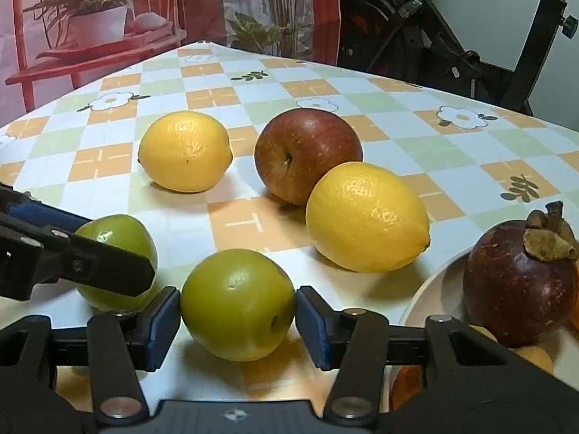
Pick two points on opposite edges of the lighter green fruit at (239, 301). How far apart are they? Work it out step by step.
True size ≈ 3.9 cm
Edges: (203, 347), (273, 261)
Size in the image = √((273 - 203)² + (347 - 261)²) = 111 px
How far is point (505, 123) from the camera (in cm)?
33.7
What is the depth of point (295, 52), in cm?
109.5
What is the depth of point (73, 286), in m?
0.204
